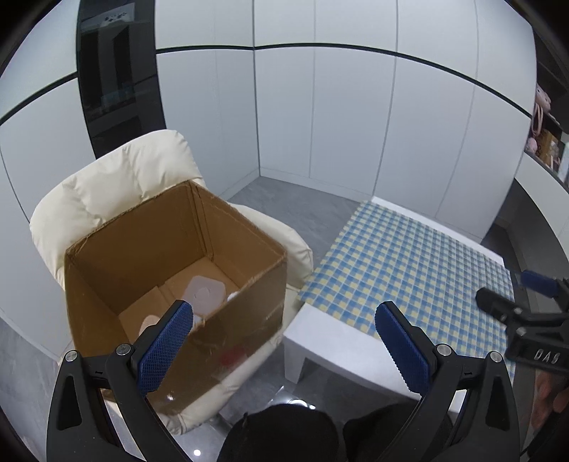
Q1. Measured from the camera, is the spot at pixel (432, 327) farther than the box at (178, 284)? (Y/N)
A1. N

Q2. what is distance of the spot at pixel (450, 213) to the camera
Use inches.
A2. Its depth is about 44in.

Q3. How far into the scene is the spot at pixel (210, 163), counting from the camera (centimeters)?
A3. Looks like 120cm.

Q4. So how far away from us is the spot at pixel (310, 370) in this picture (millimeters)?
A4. Somewhere near 700mm.

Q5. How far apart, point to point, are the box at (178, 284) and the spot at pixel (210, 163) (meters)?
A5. roughly 0.95m

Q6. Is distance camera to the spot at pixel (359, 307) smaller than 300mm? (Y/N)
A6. N

